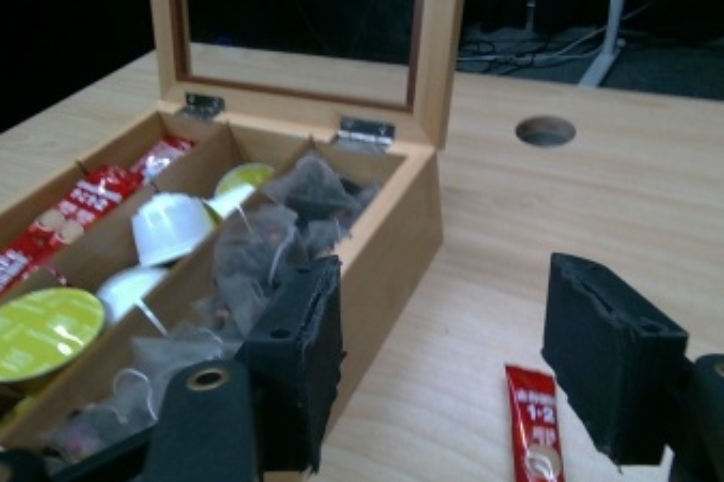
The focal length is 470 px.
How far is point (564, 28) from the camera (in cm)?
199.2
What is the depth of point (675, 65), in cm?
173.7
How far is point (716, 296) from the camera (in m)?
0.261
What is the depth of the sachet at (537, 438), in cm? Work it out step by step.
Physical size ≈ 2.0 cm
Edge pixels: (512, 440), (557, 437)
Size in the image = √((557 - 512)² + (440 - 437)²) = 45 px
Depth = focal length · physical size / size in the image = 470 · 2.0 / 45 = 20.9 cm
